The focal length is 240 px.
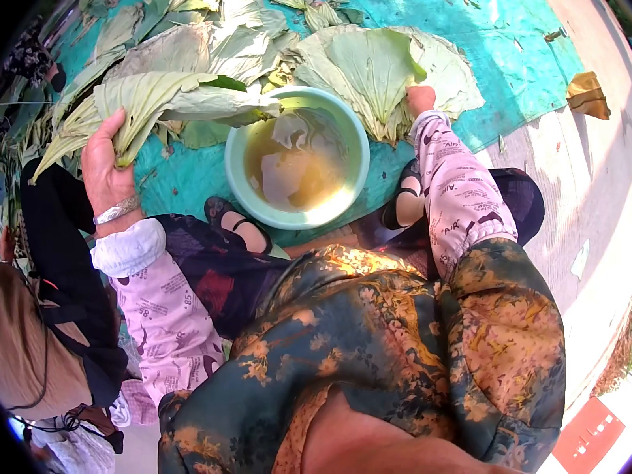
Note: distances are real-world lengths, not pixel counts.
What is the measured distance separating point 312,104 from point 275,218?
0.305 metres

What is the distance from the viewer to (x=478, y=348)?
12.2 cm

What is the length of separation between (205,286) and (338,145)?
1.556 ft

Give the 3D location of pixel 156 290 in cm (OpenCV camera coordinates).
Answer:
(-17.7, 5.9, 22.1)

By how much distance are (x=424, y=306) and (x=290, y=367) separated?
146mm

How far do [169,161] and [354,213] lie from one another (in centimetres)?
58.3

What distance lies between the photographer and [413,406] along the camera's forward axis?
141mm

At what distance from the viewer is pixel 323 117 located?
22.28 inches

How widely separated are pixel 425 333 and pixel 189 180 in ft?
2.300

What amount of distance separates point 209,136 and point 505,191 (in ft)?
2.272

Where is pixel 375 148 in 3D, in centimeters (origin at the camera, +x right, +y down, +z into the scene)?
(17.1, -25.6, 65.3)

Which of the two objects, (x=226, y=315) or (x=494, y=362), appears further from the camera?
(x=226, y=315)

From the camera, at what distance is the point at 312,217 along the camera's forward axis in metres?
0.599

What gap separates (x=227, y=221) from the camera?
2.018ft

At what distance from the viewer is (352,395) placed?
172mm

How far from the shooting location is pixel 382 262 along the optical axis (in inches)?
13.87

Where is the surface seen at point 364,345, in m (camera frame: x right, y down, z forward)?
(0.043, 0.100, 0.204)

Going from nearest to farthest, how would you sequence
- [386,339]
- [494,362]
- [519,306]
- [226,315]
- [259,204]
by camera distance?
[494,362]
[519,306]
[386,339]
[226,315]
[259,204]

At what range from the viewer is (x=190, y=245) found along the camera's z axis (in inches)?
11.75

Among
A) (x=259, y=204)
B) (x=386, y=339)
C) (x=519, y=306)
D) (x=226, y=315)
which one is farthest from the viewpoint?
(x=259, y=204)

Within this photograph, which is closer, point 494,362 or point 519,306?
point 494,362

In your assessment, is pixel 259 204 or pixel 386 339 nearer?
pixel 386 339

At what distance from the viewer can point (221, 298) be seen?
0.325 m
